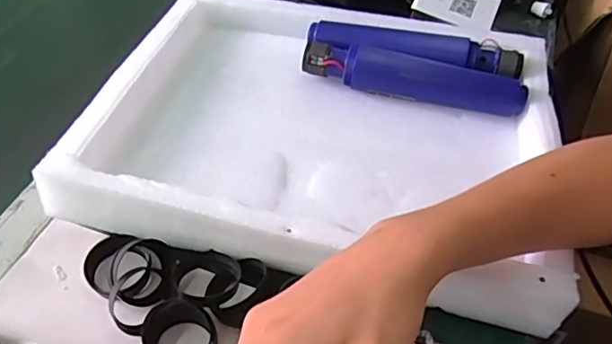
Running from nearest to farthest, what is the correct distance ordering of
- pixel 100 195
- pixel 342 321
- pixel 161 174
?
pixel 342 321
pixel 100 195
pixel 161 174

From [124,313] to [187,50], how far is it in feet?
0.833

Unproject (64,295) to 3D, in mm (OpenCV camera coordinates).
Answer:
(-165, 84, 367)

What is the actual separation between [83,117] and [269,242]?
17.7cm

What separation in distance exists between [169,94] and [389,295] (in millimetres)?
278

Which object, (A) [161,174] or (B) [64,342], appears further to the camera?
(A) [161,174]

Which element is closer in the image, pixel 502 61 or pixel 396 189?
pixel 396 189

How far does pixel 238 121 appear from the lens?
1.506ft

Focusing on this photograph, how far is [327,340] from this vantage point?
0.808 feet

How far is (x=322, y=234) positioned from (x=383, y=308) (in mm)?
95

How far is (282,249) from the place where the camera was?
1.158 ft

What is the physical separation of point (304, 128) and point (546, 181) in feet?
0.648

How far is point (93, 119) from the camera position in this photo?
406 millimetres

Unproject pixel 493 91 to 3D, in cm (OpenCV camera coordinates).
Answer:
(15.7, -6.8, 47.0)

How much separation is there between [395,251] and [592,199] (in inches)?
5.67

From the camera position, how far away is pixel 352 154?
0.443 metres

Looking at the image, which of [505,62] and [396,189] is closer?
[396,189]

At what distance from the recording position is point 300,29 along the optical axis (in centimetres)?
54.6

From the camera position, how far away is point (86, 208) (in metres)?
0.369

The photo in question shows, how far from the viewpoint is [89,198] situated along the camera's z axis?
0.361 m

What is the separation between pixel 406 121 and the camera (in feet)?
1.548

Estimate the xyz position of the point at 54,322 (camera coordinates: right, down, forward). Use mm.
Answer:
(-165, 99, 352)

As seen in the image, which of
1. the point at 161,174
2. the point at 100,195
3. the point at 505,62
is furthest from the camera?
the point at 505,62
